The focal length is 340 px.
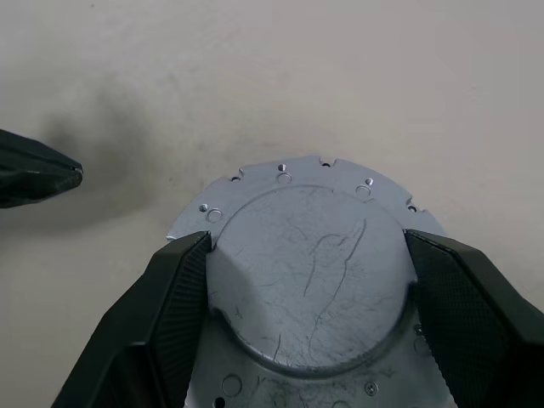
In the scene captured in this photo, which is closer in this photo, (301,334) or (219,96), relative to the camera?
(301,334)

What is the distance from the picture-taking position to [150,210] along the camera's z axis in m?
0.152

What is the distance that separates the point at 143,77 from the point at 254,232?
6.30 inches

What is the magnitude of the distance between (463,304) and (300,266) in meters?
0.039

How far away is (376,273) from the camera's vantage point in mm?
90

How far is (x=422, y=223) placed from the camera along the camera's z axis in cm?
10.3

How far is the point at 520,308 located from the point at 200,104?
174 millimetres

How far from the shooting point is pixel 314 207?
10.2cm

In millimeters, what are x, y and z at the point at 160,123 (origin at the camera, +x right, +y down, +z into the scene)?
(-60, -44, 185)

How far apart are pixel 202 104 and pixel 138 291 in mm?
147

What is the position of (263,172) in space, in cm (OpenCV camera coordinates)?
(-0.2, -1.0, 11.4)

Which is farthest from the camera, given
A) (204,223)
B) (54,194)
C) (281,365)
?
(54,194)

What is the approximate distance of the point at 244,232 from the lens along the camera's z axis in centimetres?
9.9

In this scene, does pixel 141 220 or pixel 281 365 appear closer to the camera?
pixel 281 365

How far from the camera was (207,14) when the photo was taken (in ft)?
0.818

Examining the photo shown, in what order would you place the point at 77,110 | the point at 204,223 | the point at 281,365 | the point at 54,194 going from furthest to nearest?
the point at 77,110 > the point at 54,194 > the point at 204,223 > the point at 281,365

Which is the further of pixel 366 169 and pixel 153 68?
pixel 153 68

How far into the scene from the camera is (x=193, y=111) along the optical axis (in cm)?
18.9

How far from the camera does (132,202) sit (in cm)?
15.5

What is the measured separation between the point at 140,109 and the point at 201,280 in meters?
0.140

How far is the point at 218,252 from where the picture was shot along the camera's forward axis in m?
0.096

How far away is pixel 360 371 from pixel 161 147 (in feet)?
0.463

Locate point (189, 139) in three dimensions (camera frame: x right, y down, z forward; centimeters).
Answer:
(-4.2, -3.4, 17.7)
